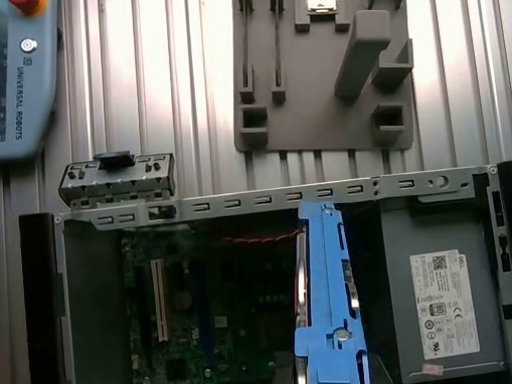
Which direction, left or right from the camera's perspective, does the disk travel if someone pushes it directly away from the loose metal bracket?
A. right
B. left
A. right
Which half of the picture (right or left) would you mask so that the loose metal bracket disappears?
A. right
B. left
B. left
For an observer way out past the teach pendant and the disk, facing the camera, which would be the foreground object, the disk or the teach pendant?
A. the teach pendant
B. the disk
A. the teach pendant
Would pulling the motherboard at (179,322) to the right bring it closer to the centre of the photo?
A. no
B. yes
B. yes
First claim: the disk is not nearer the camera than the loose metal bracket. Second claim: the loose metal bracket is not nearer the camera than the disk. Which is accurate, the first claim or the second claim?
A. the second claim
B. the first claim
A. the second claim
